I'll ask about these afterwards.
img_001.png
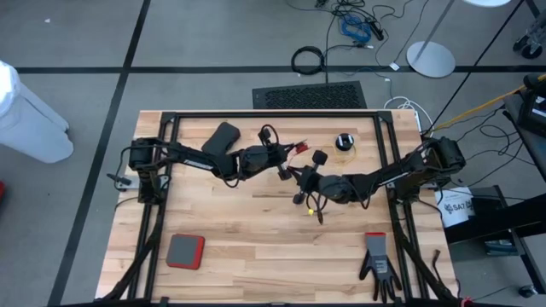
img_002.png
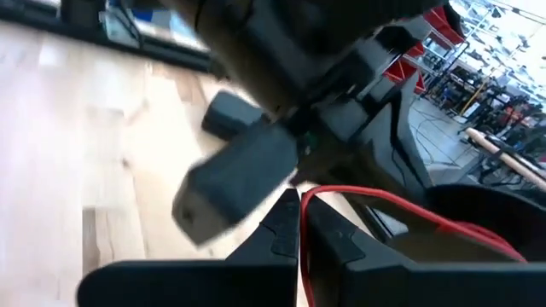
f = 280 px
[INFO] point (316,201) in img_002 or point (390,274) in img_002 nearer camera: point (390,274) in img_002
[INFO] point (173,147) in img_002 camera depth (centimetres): 35.1
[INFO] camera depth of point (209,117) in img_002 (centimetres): 40.0
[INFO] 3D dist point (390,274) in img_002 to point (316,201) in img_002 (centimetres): 5.3
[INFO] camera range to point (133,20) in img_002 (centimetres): 48.3
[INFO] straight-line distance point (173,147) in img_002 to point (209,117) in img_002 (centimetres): 7.6
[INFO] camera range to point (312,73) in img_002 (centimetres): 11.6
